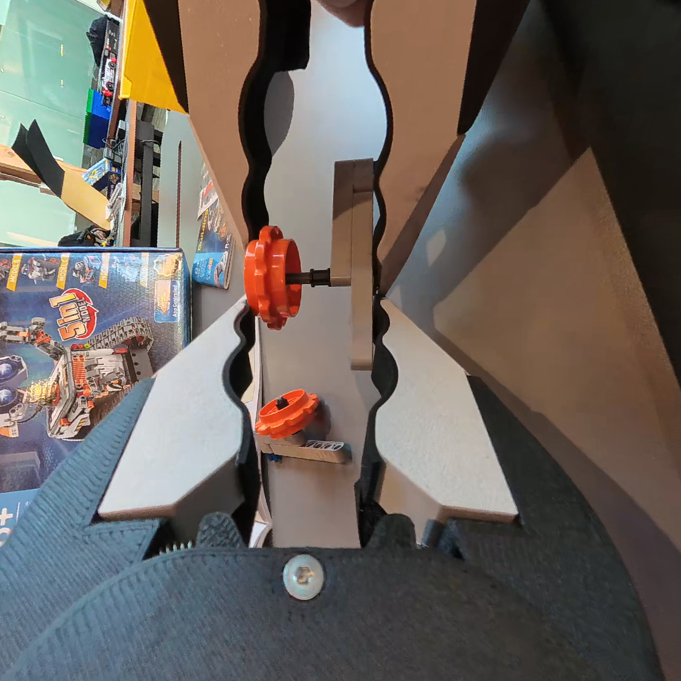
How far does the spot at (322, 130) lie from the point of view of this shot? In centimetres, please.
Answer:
23.2 cm
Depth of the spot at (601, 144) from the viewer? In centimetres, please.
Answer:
9.8 cm
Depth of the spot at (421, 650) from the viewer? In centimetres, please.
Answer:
4.5 cm
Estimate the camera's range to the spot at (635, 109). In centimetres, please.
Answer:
8.9 cm
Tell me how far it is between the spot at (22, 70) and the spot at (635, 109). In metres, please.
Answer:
6.141 m
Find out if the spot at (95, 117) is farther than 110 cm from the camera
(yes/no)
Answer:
Yes
